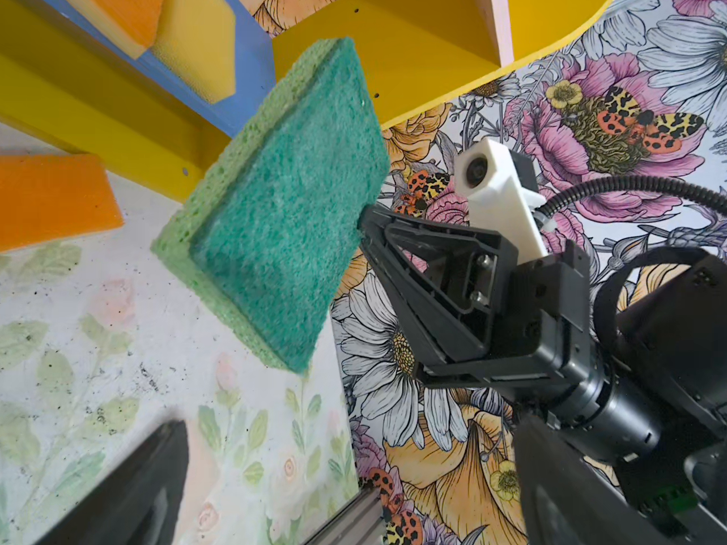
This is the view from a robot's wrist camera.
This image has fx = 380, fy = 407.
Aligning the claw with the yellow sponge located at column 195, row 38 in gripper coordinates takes 12.7 cm to the left and 7.5 cm up.
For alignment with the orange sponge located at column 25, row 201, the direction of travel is left.
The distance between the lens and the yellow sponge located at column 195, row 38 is 31.7 cm.
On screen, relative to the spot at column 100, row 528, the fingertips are higher.
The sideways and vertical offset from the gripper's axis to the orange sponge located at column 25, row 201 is 25.8 cm to the left and 3.3 cm down.
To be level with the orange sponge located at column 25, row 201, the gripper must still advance 22.2 cm.
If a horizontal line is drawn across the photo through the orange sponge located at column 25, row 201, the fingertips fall below it.
